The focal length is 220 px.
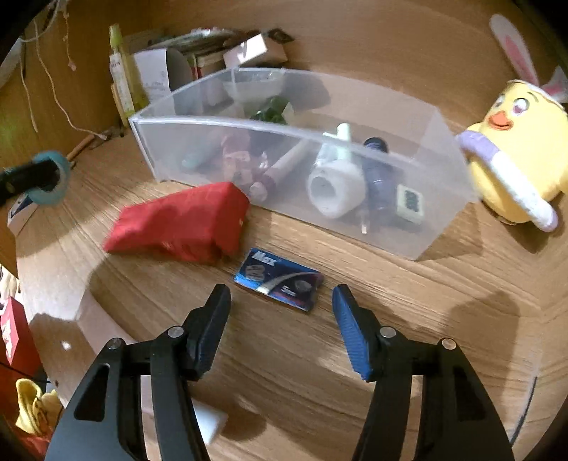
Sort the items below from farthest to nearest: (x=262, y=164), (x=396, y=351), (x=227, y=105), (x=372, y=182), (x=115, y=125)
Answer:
(x=115, y=125), (x=227, y=105), (x=262, y=164), (x=372, y=182), (x=396, y=351)

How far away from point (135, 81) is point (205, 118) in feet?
0.956

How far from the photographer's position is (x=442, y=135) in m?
0.134

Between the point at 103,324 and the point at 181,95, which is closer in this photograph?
the point at 103,324

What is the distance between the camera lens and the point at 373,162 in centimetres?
9.7

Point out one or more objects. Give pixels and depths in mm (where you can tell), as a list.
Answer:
- blue ring (63,164)
- clear plastic bin (408,220)
- red pouch (184,221): 130 mm

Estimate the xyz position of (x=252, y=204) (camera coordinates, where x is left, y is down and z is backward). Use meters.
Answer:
(0.023, -0.025, -0.173)

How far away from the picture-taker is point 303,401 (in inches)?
3.61

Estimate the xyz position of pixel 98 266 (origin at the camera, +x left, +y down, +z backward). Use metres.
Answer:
(0.158, 0.027, -0.141)

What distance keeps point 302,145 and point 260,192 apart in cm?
5.7

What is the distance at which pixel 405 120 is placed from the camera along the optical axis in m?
0.189

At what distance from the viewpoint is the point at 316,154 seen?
0.358 ft

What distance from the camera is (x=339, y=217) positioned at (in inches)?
5.59

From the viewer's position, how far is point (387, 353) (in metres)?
0.063

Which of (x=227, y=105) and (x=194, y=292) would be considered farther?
(x=227, y=105)

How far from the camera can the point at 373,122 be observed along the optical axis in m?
0.210

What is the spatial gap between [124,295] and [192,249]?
71 mm

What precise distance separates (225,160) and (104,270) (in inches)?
5.35
